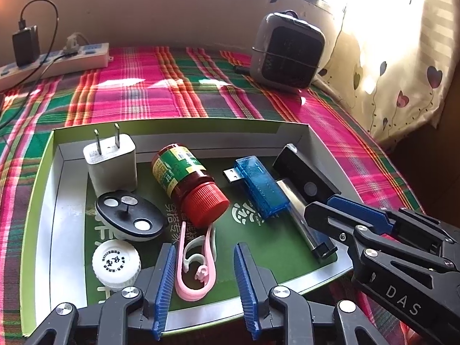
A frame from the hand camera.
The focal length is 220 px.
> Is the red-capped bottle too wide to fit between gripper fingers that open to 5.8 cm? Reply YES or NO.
NO.
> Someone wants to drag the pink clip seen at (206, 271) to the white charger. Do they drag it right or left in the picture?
Left.
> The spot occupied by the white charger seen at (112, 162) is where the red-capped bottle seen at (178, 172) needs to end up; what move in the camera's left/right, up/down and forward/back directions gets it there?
Left by 4.0 cm, then up by 0.5 cm, then back by 1.5 cm.
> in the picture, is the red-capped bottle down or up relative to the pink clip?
Up.
